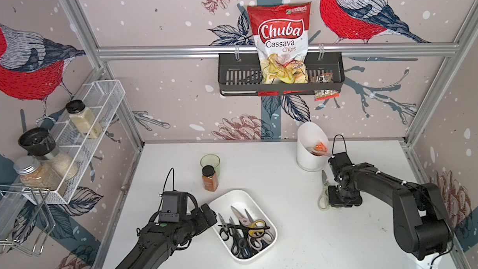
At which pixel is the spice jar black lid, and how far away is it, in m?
(82, 117), 0.744 m
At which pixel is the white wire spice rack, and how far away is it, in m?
(77, 139), 0.806 m
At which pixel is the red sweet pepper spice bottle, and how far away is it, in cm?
(210, 178), 101.4 cm
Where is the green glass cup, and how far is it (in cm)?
(208, 159), 109.6 cm
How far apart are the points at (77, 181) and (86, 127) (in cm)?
15.6
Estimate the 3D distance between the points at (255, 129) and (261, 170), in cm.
21.5
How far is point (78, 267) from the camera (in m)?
0.876
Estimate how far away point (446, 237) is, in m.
0.566
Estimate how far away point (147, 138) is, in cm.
126.8
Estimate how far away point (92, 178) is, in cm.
96.1
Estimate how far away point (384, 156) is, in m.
1.190
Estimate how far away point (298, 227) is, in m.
0.971
